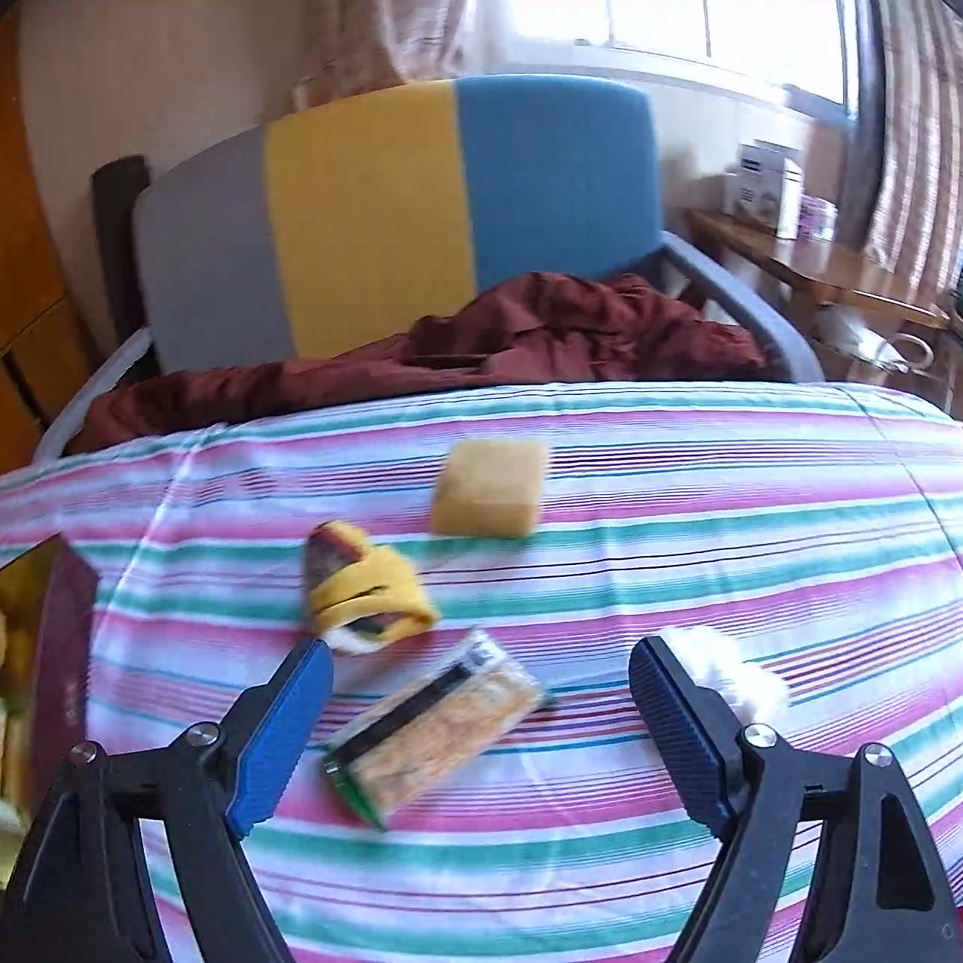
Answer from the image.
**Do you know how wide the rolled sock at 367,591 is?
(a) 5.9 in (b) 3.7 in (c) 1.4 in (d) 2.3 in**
d

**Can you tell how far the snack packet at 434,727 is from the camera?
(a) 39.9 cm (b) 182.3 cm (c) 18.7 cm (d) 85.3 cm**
c

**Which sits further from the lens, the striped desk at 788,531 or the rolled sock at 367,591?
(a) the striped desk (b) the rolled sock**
a

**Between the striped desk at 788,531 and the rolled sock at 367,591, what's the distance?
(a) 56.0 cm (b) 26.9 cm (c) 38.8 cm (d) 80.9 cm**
b

